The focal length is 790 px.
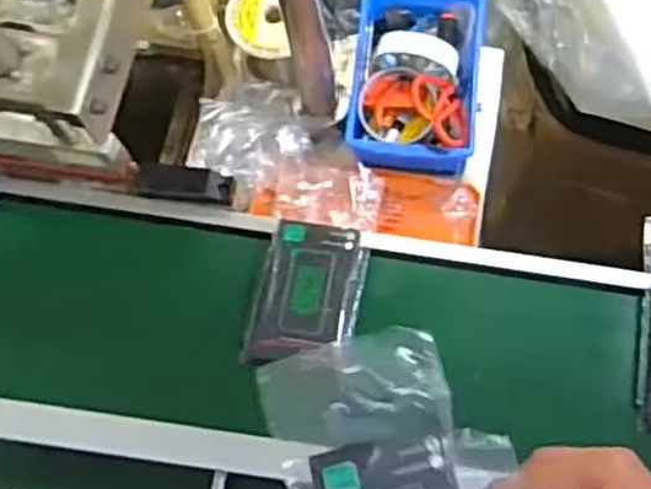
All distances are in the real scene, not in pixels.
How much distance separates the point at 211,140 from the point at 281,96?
8.9cm

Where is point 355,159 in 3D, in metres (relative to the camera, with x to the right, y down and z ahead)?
(0.034, -0.090, 0.844)

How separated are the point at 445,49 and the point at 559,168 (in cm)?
38.7

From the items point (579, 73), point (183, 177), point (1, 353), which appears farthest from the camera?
point (579, 73)

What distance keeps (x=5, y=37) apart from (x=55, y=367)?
36.6 centimetres

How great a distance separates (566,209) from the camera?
118.0cm

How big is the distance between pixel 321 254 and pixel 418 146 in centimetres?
16.6

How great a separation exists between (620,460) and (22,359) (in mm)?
625

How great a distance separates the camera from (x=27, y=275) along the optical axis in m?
0.835

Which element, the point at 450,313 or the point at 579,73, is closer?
the point at 450,313

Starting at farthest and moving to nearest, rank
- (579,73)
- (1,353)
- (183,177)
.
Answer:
(579,73) → (1,353) → (183,177)

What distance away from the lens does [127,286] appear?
823 mm

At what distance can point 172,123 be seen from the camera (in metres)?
0.895

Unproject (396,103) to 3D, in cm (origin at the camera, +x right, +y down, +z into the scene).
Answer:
(7.6, -14.7, 83.2)

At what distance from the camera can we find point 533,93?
1.068 m

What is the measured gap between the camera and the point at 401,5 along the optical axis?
879 mm

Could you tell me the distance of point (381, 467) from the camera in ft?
1.454

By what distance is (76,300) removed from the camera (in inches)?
32.79

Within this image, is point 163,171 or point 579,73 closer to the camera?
point 163,171

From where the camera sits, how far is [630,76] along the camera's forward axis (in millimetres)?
1003

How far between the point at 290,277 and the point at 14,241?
28.9cm

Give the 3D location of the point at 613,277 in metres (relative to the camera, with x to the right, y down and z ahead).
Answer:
(0.274, 0.031, 0.728)
